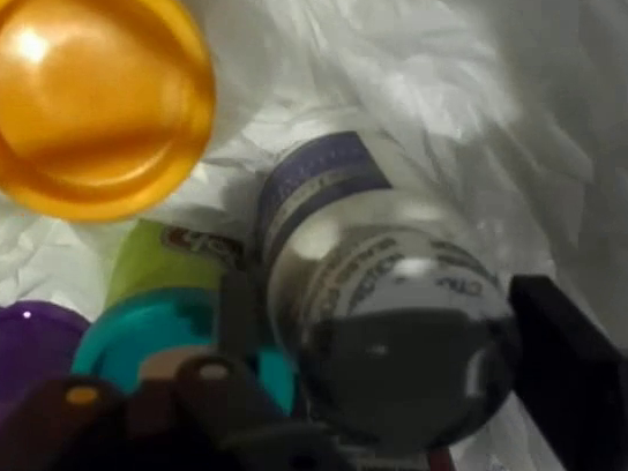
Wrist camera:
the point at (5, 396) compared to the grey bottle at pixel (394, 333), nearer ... grey bottle at pixel (394, 333)
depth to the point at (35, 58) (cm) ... 15
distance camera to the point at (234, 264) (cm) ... 20
